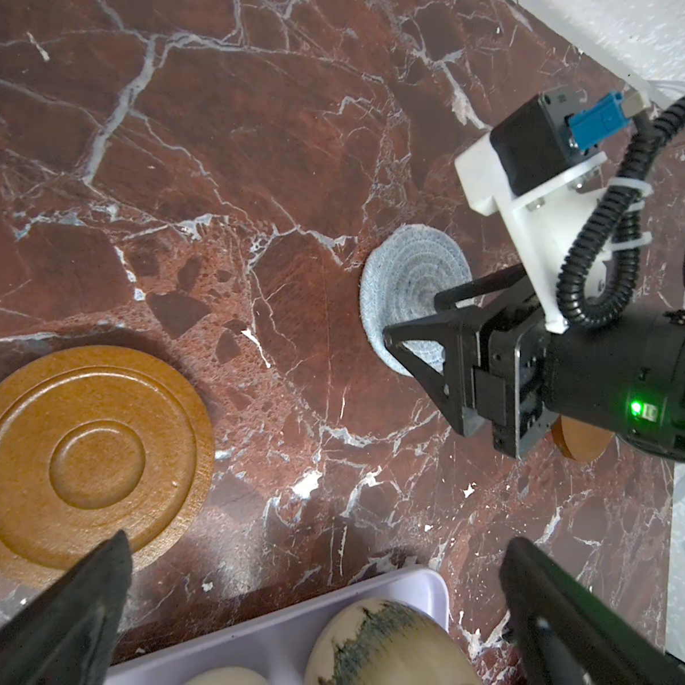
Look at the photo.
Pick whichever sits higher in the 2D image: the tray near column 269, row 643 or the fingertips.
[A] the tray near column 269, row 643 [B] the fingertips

B

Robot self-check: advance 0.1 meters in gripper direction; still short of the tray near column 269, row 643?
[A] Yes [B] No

B

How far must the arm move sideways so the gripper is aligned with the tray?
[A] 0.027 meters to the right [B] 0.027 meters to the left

B

